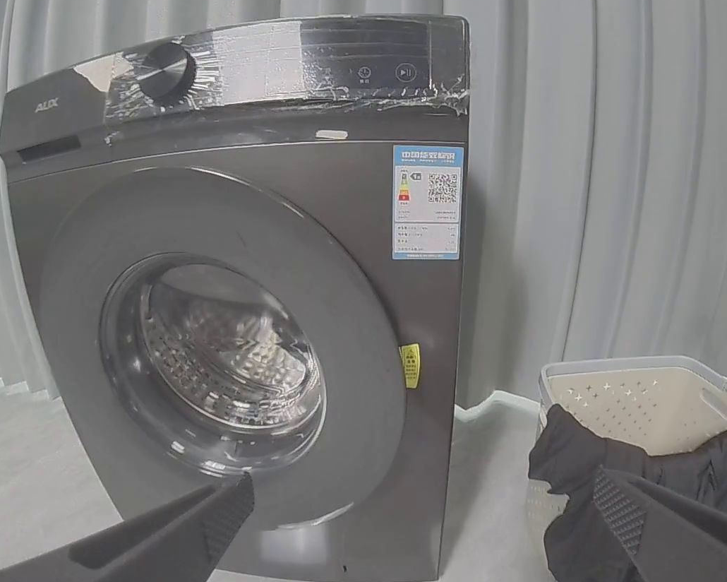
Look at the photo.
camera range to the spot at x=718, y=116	28.5 inches
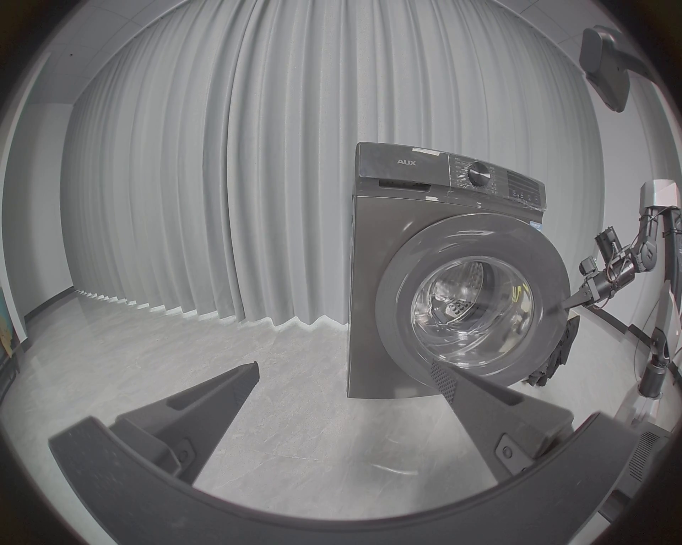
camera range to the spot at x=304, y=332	41.3 inches
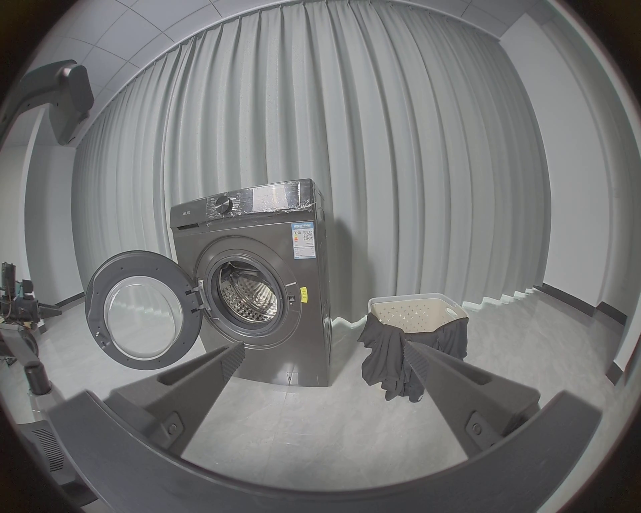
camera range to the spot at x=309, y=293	21.9 inches
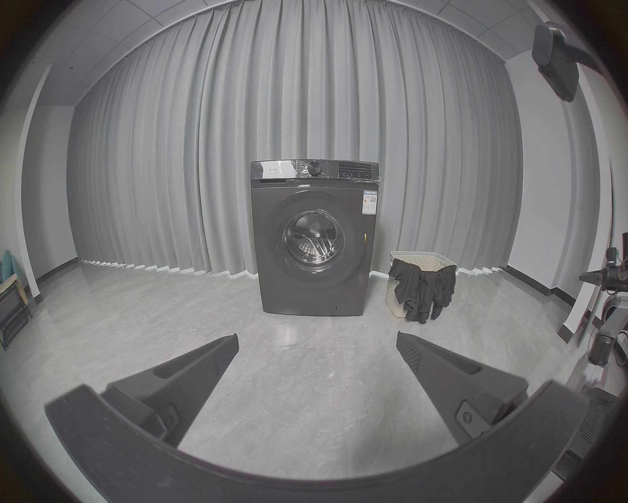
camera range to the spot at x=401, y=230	54.4 inches
